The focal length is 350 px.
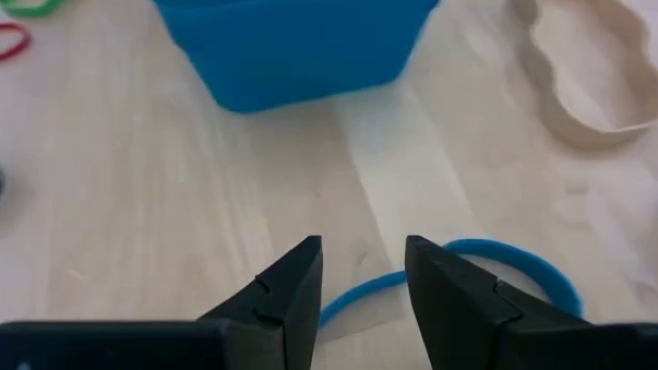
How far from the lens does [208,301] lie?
14.4 cm

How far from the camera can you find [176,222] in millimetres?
161

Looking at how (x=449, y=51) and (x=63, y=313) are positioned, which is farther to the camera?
(x=449, y=51)

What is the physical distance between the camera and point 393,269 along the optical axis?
5.94 inches

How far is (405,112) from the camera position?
192 mm

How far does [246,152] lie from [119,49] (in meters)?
0.114

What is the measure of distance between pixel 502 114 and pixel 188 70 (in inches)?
7.07

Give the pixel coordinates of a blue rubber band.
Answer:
(495, 249)

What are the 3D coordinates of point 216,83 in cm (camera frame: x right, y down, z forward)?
(-5.1, -4.6, 16.2)

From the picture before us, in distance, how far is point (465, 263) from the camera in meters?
0.084

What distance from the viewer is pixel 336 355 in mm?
135

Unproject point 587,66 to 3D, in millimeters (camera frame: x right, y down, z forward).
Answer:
(154, -71, 209)

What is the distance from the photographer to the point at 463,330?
7.0 cm

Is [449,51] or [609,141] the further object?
[449,51]

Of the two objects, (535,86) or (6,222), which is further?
(535,86)

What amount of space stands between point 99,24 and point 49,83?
0.171ft

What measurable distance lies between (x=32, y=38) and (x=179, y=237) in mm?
175

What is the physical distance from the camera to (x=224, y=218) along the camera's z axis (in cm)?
16.1
